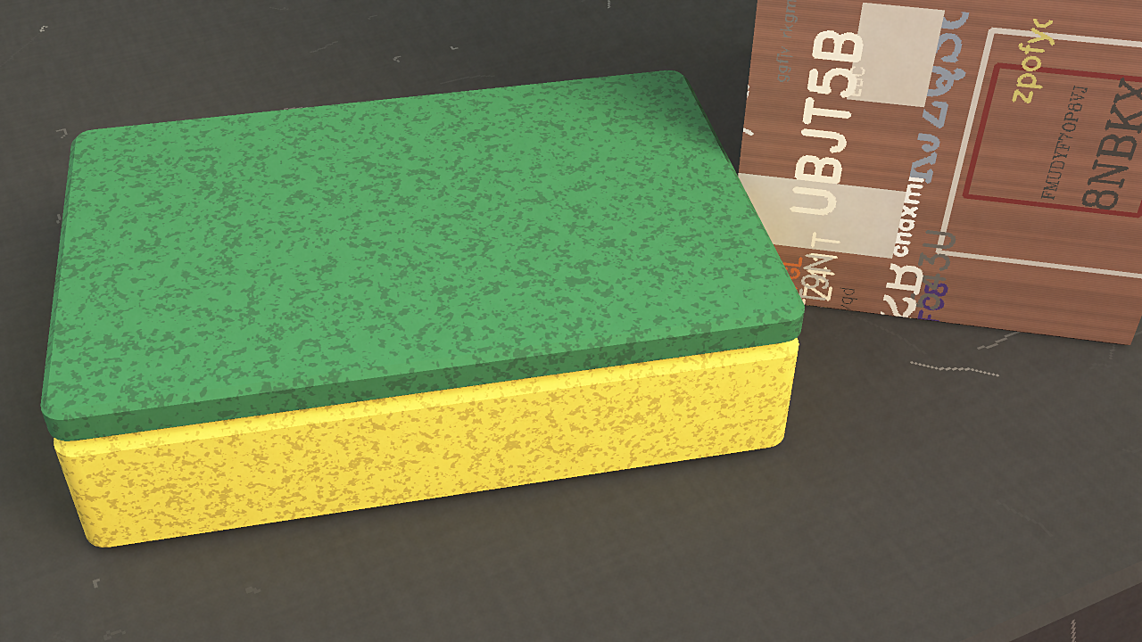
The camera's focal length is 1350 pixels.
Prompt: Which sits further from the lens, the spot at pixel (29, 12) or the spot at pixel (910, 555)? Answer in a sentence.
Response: Of the spot at pixel (910, 555) and the spot at pixel (29, 12), the more distant from the viewpoint is the spot at pixel (29, 12).

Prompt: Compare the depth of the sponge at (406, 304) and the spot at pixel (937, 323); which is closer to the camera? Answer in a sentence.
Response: Comparing how far the sponge at (406, 304) and the spot at pixel (937, 323) are from the camera, the nearer is the sponge at (406, 304).

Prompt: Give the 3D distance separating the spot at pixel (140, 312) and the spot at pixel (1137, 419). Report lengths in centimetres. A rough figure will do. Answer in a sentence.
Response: The 3D distance between the spot at pixel (140, 312) and the spot at pixel (1137, 419) comes to 15 centimeters.

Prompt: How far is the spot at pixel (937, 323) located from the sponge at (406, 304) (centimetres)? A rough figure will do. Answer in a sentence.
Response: The Euclidean distance from the spot at pixel (937, 323) to the sponge at (406, 304) measures 10 centimeters.

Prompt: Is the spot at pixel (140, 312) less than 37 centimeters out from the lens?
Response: Yes

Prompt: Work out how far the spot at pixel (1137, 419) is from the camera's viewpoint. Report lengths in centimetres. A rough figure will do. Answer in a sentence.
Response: In this image, the depth of the spot at pixel (1137, 419) is roughly 22 centimeters.

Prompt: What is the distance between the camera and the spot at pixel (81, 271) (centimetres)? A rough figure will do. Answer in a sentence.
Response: The camera sees the spot at pixel (81, 271) at a depth of 20 centimeters.

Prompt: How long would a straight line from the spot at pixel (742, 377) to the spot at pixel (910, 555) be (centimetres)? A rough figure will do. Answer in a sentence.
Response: The segment joining the spot at pixel (742, 377) and the spot at pixel (910, 555) has a length of 4 centimeters.

